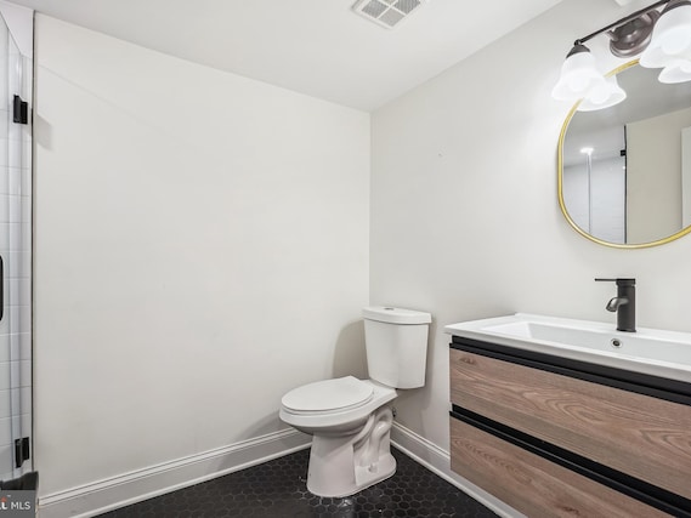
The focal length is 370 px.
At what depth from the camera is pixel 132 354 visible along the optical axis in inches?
69.0

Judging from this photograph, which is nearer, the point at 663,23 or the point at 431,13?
the point at 663,23

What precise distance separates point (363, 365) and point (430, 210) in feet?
3.78

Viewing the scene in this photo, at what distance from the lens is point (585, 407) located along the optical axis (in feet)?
3.24

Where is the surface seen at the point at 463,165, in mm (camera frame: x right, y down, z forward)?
(610, -485, 1922)

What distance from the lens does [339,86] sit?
7.23 feet

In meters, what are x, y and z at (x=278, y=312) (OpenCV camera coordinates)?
(-0.40, 0.32, 2.18)

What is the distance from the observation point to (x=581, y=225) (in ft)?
4.75

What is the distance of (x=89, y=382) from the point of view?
5.41 feet

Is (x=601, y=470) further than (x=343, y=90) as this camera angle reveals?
No

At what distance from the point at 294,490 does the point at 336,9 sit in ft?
7.29

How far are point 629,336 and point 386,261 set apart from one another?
1.38 metres

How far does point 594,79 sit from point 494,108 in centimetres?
47

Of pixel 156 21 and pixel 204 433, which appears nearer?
pixel 156 21

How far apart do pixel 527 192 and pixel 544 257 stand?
0.99ft

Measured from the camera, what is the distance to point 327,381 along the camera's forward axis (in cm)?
206

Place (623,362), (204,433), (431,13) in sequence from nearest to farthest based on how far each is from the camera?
1. (623,362)
2. (431,13)
3. (204,433)

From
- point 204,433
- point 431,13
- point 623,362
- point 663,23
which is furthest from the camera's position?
point 204,433

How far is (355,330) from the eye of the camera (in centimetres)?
249

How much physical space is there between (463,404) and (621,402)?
0.50 m

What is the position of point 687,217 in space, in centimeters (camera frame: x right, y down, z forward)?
(110, -13, 120)

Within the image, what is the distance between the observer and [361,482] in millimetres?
1838

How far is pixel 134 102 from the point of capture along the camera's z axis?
1769 mm
